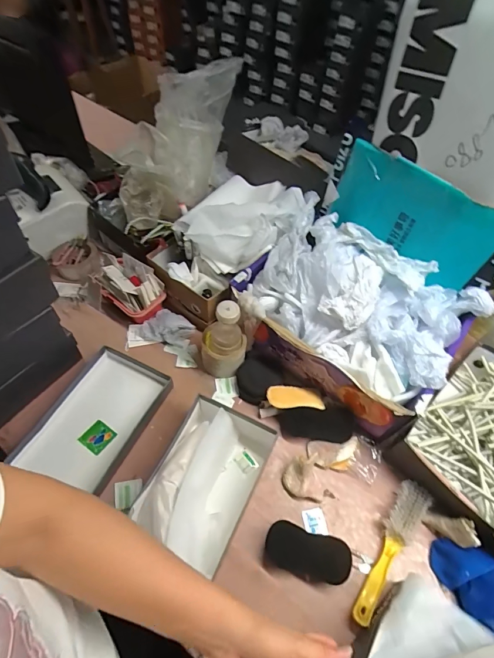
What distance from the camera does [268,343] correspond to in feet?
2.425

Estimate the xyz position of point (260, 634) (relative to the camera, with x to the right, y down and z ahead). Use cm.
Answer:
(1.3, 28.7, 34.0)

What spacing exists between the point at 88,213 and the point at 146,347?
0.360 meters

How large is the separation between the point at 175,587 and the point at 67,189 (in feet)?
2.672

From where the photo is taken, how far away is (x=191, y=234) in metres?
0.701

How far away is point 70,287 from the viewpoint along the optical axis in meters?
0.823

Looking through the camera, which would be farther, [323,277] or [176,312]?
[176,312]

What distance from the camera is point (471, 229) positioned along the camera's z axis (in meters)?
0.619

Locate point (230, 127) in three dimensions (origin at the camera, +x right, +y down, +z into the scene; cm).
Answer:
(-4.1, -51.6, 92.6)

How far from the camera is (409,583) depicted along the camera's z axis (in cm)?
49.4

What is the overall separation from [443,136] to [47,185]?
2.563 feet

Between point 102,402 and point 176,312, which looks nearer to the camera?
point 102,402

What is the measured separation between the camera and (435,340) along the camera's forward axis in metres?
0.630

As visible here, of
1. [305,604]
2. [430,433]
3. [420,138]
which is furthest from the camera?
[430,433]

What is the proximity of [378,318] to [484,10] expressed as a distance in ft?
1.421

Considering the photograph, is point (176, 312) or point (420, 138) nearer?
point (420, 138)

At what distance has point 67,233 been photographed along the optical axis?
0.841 meters

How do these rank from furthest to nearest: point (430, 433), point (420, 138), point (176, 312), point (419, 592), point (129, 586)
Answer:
point (176, 312) → point (430, 433) → point (420, 138) → point (419, 592) → point (129, 586)

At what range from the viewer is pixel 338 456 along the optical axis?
25.44 inches

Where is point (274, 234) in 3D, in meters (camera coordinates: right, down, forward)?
(0.056, -0.190, 0.732)

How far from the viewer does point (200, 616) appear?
337mm

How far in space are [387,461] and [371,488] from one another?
0.185 ft

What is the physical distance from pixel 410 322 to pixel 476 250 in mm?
164
